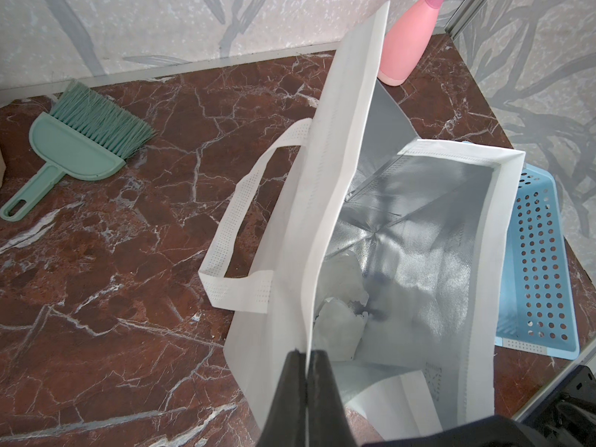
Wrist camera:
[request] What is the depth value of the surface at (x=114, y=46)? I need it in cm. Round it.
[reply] Depth: 39 cm.
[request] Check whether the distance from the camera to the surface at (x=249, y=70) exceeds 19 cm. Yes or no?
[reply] yes
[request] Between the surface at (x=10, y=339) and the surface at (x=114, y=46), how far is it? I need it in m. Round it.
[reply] Straight line: 0.39 m.
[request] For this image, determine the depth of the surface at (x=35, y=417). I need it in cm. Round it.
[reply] I'd estimate 29 cm.
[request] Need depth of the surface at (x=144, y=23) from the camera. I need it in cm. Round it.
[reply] Its depth is about 38 cm.
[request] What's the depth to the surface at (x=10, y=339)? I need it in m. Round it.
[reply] Estimated at 0.30 m.
